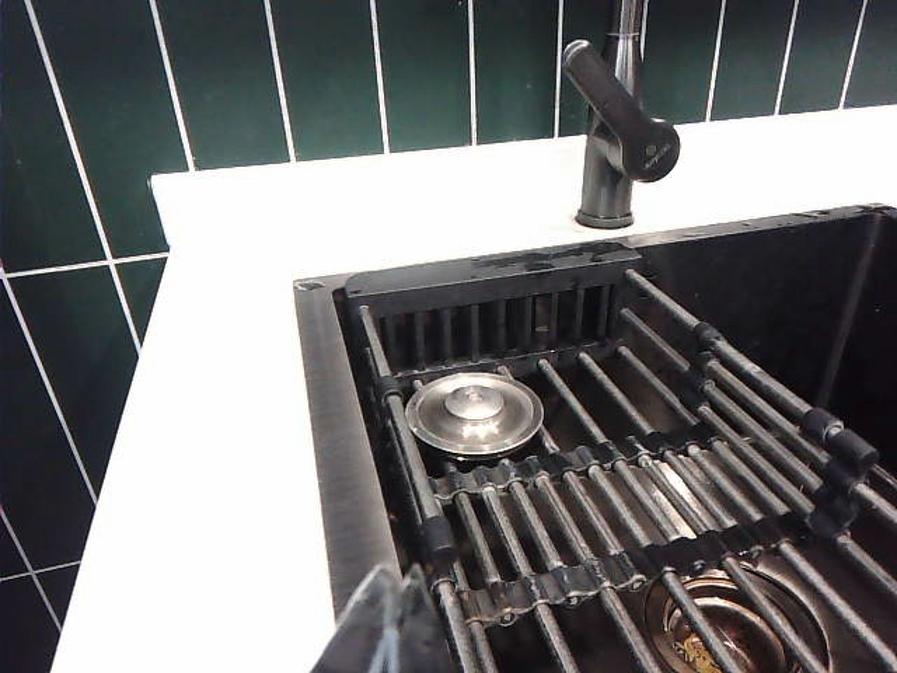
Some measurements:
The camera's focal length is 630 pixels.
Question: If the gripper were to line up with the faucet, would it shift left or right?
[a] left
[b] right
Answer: b

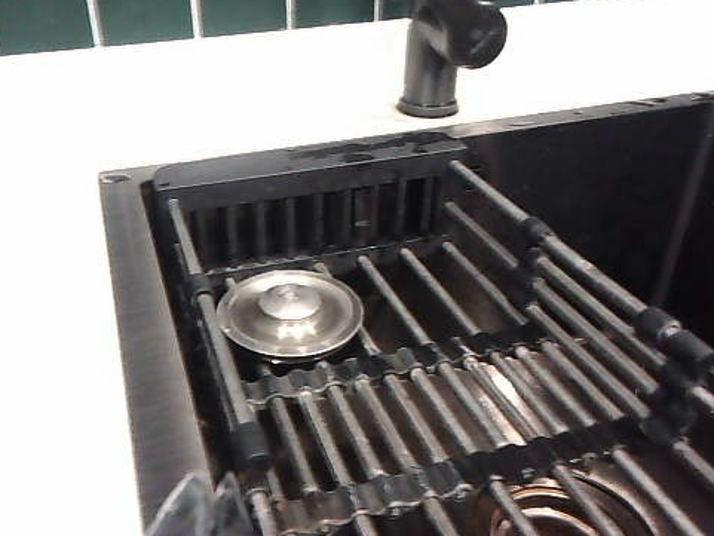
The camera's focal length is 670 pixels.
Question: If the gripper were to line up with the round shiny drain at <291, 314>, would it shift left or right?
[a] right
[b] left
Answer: a

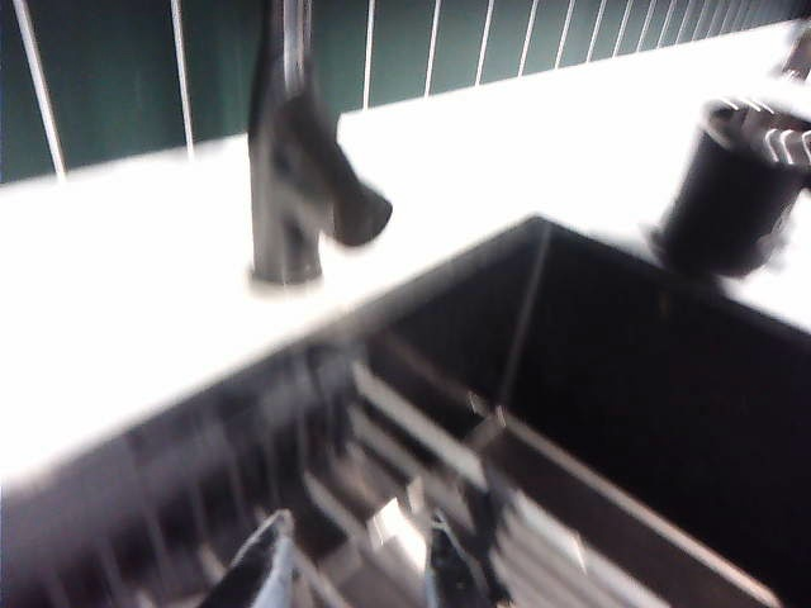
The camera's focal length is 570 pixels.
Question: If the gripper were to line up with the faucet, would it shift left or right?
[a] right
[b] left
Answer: b

